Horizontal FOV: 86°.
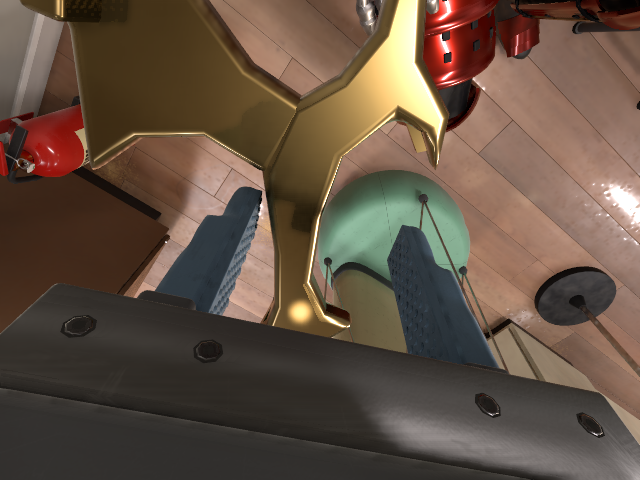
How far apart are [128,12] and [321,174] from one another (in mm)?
77

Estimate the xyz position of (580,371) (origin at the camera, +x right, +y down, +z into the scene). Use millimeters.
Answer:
(1302, 657, 1728)

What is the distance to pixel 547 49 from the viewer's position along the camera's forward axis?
101.1 centimetres

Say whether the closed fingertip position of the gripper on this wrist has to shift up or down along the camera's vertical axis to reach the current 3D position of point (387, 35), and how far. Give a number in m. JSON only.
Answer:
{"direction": "up", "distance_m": 0.056}

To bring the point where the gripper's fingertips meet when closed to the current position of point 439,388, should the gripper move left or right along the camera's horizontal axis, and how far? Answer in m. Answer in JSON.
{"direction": "right", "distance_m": 0.018}

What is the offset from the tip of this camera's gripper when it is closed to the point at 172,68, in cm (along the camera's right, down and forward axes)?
(-5.1, -4.9, -4.1)

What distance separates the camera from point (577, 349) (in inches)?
64.86

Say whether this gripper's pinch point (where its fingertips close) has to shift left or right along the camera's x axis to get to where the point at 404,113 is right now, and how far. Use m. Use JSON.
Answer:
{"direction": "right", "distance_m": 0.025}

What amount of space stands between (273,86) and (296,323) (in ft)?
0.35

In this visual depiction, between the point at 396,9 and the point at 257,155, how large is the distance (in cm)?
6.3

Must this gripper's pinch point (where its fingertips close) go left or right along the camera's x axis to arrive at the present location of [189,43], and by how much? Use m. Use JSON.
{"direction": "left", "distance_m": 0.044}

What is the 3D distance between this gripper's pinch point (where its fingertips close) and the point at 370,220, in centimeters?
94.5

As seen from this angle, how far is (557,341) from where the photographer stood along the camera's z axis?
1.62m

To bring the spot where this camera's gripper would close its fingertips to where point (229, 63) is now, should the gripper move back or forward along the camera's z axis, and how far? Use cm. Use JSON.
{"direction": "back", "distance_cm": 4.3}

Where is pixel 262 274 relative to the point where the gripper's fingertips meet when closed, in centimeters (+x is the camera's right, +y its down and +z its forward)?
(-25.1, 15.4, 133.5)

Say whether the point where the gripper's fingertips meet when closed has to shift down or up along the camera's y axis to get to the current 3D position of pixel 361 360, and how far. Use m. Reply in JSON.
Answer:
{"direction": "down", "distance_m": 0.028}

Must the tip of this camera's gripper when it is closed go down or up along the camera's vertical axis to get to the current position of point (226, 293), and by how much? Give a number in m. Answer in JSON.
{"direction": "down", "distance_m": 0.022}

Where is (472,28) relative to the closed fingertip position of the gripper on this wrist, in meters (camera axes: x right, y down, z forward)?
(0.187, -0.259, 0.280)

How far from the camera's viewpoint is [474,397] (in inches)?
2.49

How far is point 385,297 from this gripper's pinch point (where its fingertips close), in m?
1.00
